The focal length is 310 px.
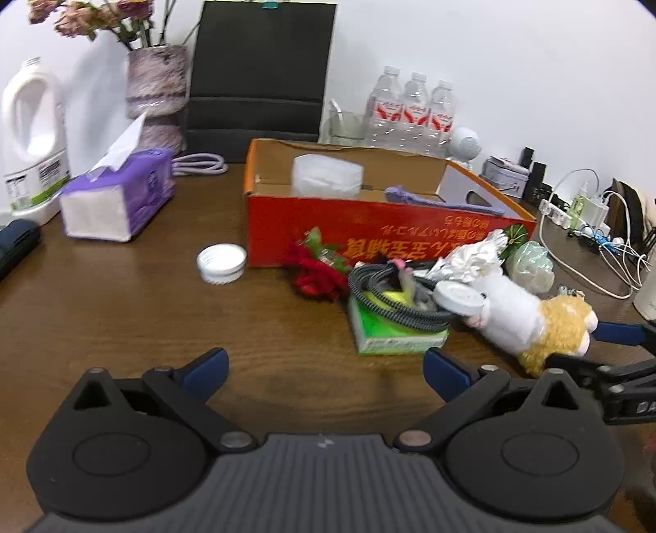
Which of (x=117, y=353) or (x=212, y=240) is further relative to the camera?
(x=212, y=240)

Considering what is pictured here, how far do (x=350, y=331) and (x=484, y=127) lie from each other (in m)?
0.70

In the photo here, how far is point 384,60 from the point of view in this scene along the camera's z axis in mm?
546

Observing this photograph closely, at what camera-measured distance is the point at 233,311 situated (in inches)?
8.97

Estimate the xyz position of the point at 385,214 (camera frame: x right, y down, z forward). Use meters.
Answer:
(0.052, -0.053, 0.263)

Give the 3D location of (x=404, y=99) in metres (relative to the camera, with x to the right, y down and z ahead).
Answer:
(0.168, -0.378, 0.568)

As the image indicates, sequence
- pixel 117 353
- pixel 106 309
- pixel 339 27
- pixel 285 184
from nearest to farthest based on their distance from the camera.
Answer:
pixel 117 353, pixel 106 309, pixel 285 184, pixel 339 27

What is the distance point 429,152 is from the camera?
2.100ft

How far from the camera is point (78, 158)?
57.9 centimetres

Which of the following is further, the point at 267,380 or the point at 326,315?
the point at 326,315

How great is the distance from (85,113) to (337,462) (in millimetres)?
890

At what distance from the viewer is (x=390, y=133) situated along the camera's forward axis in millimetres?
606

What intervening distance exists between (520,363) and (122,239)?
1.312ft

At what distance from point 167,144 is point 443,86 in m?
0.60

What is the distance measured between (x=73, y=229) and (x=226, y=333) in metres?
0.25

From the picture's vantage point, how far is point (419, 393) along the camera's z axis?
0.19 meters

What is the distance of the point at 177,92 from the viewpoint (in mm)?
471

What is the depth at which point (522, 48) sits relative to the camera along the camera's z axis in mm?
498

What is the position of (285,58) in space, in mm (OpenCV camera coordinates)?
(-72, -388, 446)

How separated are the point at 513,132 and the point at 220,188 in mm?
740

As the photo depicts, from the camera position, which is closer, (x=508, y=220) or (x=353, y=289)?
(x=353, y=289)

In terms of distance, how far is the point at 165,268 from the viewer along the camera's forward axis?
0.26m

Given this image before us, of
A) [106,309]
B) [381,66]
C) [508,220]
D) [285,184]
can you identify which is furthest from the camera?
[381,66]
